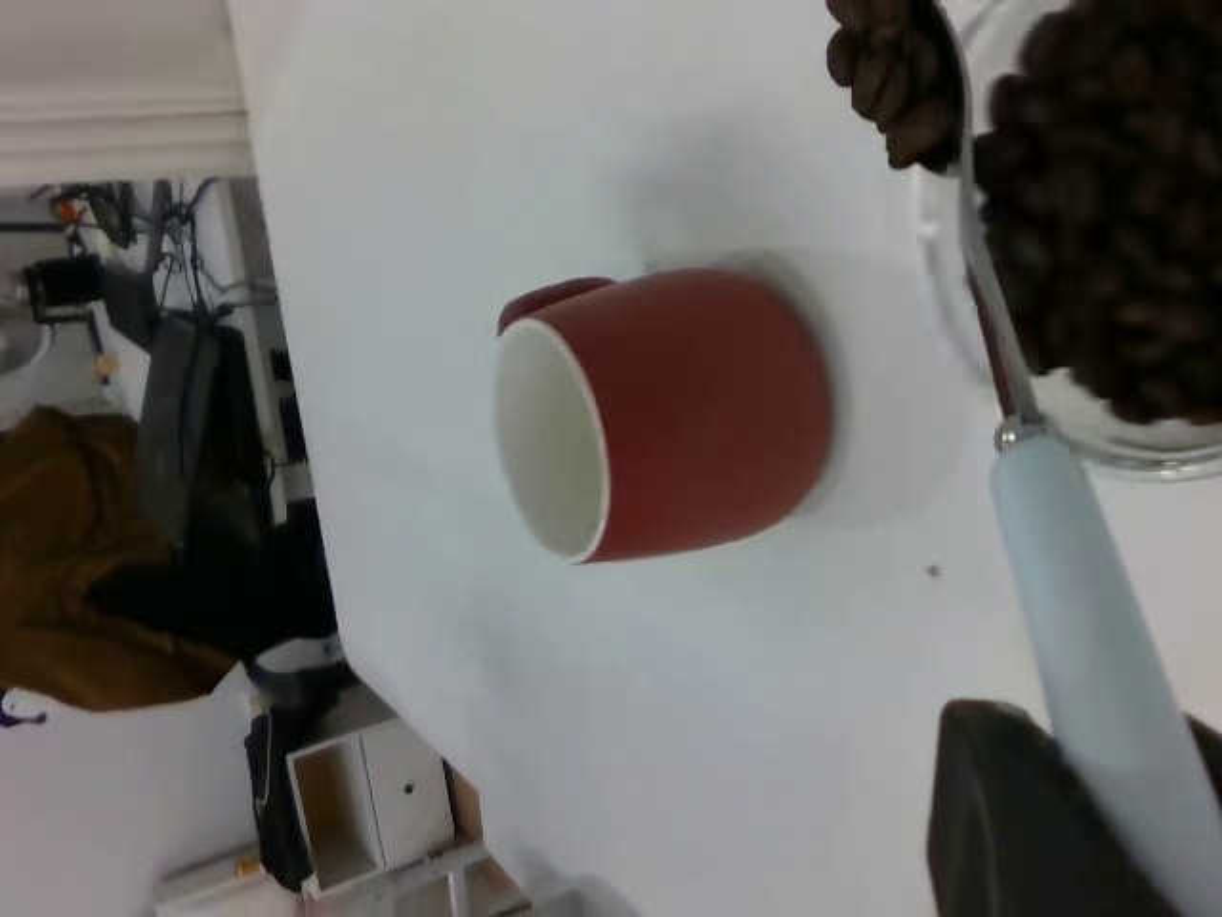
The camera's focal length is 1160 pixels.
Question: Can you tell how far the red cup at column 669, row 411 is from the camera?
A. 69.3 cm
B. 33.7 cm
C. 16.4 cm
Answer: B

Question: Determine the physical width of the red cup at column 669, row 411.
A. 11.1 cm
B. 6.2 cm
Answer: A

